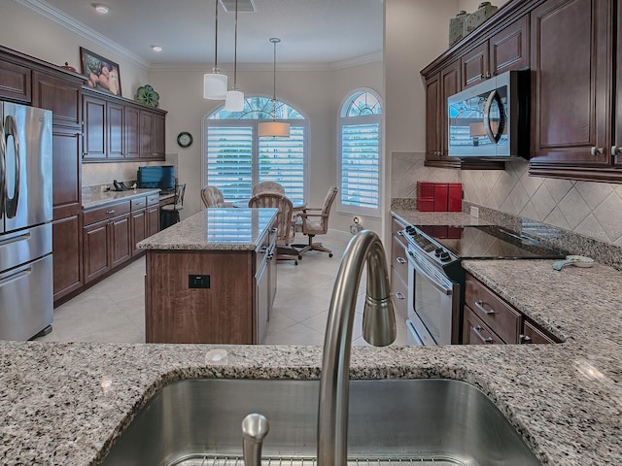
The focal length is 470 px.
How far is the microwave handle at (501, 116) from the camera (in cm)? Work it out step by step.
Endpoints: (494, 89), (494, 143)
Physical size: about 29.7 cm
Size in the image = 143 - 89 = 54 px
Distance from the camera = focal length * physical size / size in the image = 470 * 29.7 / 54 = 258.5 cm
